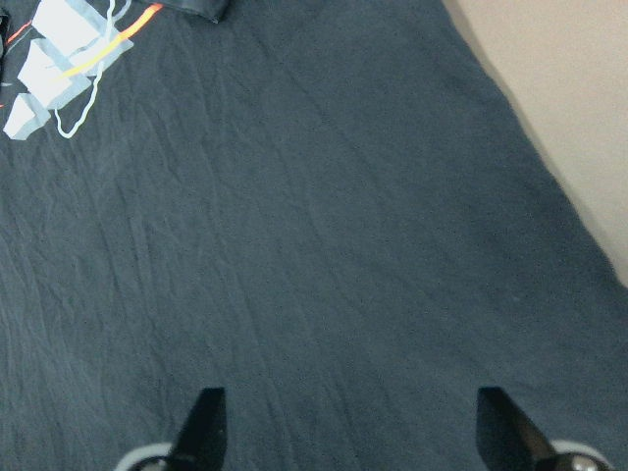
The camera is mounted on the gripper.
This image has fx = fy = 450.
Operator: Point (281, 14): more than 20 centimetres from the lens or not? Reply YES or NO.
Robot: YES
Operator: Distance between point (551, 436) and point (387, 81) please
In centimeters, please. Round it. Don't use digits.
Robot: twenty-one centimetres
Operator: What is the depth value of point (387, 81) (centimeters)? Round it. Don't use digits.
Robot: twenty-seven centimetres
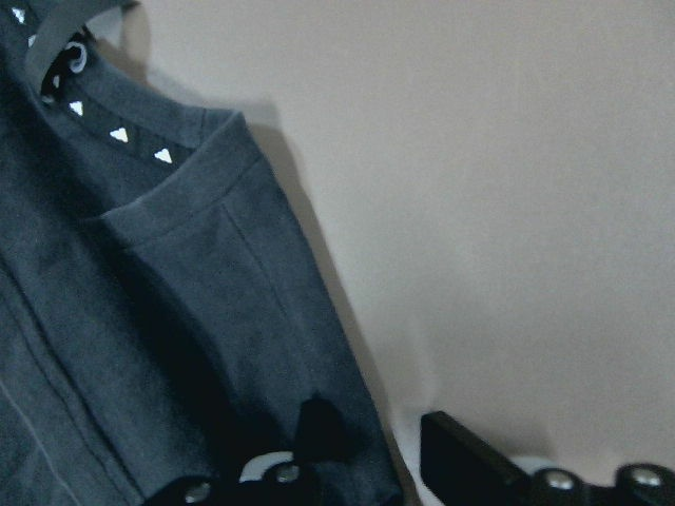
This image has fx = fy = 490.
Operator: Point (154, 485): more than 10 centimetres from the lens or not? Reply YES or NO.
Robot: YES
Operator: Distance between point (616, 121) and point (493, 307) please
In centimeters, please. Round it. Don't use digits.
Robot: six centimetres
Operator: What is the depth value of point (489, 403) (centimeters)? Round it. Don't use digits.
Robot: thirteen centimetres
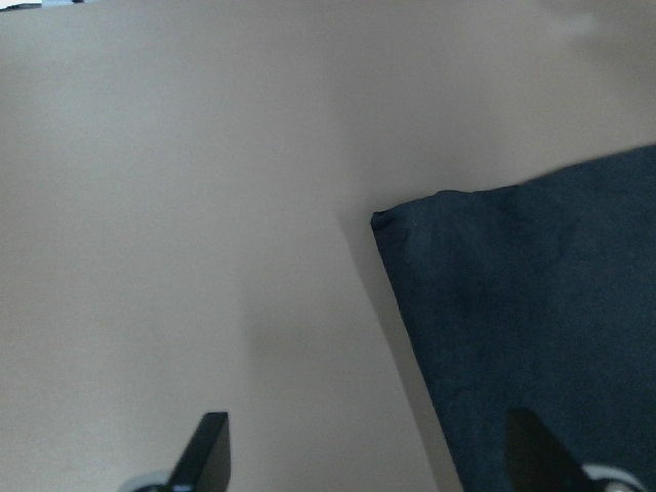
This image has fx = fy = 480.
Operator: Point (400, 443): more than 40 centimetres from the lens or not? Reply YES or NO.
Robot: NO
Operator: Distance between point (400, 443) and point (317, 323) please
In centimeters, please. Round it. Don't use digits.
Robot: seven centimetres
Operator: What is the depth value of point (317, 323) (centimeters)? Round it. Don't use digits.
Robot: twenty-five centimetres
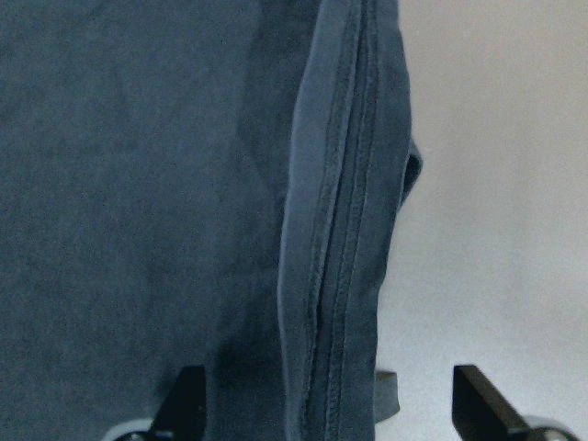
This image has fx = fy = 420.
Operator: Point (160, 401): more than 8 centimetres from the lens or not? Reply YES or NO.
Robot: YES
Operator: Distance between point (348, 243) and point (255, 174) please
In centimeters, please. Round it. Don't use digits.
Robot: five centimetres
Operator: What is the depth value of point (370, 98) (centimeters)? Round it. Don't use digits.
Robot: twenty centimetres
